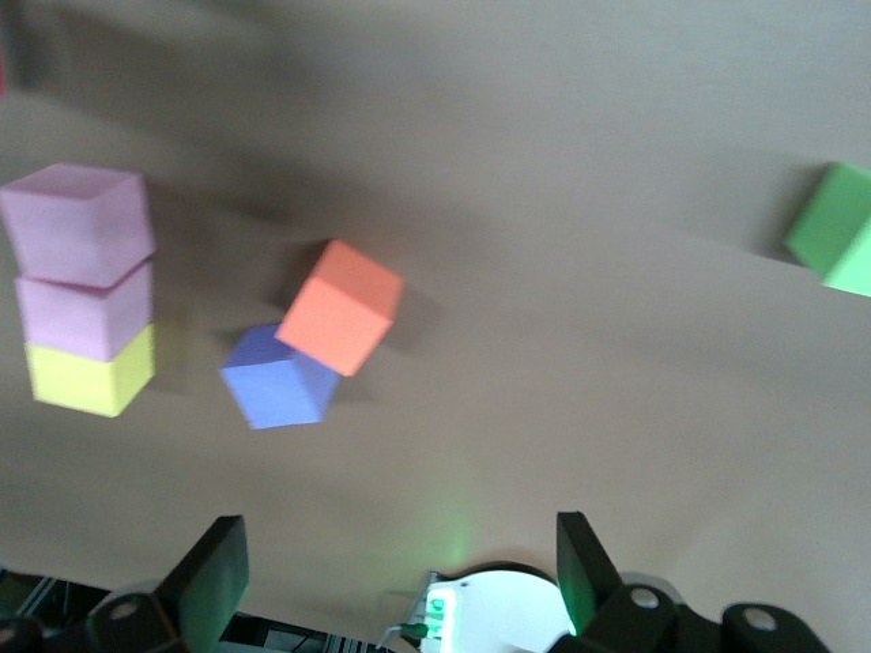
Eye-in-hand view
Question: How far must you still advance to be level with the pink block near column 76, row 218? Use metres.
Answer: approx. 0.188 m

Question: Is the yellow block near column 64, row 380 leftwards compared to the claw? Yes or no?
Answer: yes

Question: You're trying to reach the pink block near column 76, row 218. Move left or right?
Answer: left

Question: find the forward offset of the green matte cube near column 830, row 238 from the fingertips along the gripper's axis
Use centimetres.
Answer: approx. 16.9 cm

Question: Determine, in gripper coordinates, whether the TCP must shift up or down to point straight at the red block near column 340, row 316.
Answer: up

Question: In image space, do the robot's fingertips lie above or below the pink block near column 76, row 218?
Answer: below

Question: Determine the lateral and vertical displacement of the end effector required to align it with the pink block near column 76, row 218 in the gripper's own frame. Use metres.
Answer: left: 0.220 m, up: 0.110 m

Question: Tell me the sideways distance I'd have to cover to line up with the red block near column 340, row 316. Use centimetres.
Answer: left: 5.3 cm

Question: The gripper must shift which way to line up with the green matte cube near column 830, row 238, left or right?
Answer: right

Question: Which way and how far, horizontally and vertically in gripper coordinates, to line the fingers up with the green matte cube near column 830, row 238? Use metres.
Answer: right: 0.255 m, up: 0.096 m

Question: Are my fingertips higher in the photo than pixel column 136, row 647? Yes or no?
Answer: yes

